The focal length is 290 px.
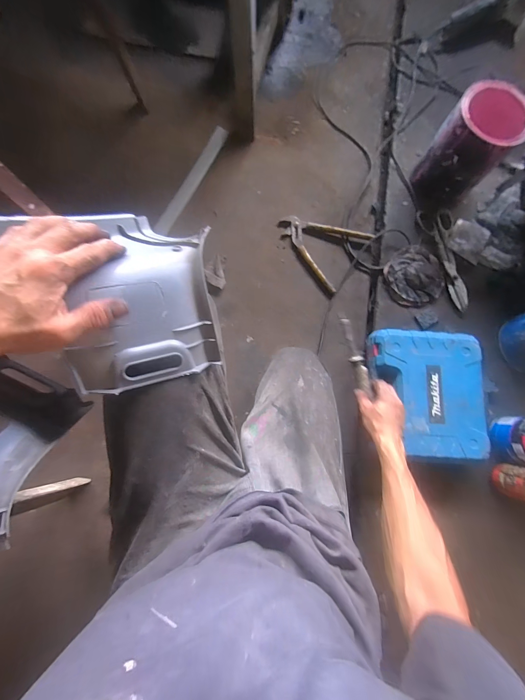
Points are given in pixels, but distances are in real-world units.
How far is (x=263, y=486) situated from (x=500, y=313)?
70.0cm

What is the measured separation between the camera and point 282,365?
0.588m

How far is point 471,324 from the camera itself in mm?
729

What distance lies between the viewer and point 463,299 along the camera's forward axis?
0.727 metres

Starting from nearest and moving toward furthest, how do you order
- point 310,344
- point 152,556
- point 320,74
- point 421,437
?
point 152,556
point 421,437
point 310,344
point 320,74

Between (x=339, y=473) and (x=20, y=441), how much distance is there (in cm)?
41.5

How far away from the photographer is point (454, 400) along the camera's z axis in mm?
625

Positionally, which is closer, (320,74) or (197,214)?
(197,214)

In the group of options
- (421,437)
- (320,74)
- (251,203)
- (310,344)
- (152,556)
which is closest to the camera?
(152,556)

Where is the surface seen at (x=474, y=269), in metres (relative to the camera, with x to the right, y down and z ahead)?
(0.539, -0.205, 0.749)

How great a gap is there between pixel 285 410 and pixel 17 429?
0.365 metres

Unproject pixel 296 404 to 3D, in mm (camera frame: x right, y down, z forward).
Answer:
(60, 95, 510)

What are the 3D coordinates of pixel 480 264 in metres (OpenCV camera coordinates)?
(0.557, -0.218, 0.751)

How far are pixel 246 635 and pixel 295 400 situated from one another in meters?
0.320

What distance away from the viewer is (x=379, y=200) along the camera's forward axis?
79.7 cm

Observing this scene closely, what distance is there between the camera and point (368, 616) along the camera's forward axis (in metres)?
0.376

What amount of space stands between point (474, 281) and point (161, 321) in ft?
2.581

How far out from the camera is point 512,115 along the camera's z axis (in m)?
0.621

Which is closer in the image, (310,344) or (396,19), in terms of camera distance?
(310,344)

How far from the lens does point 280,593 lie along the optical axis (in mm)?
292

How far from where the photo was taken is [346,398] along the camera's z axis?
696 mm

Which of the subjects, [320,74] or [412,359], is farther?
[320,74]

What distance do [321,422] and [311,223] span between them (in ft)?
1.759
